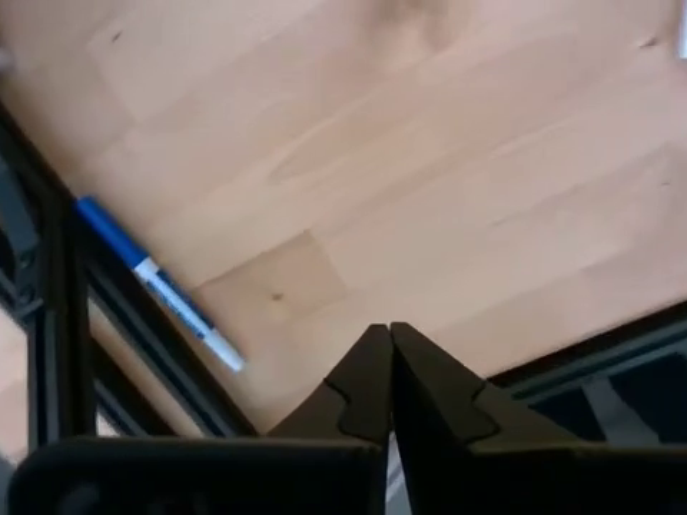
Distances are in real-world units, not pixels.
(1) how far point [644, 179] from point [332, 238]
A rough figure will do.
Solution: About 16 cm
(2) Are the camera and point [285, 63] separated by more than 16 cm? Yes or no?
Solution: Yes
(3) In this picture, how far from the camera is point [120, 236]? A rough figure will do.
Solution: About 25 cm
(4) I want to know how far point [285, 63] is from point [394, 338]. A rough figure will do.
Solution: About 17 cm
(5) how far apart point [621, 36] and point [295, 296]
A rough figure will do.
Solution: About 21 cm
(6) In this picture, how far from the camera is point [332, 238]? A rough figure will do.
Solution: About 26 cm
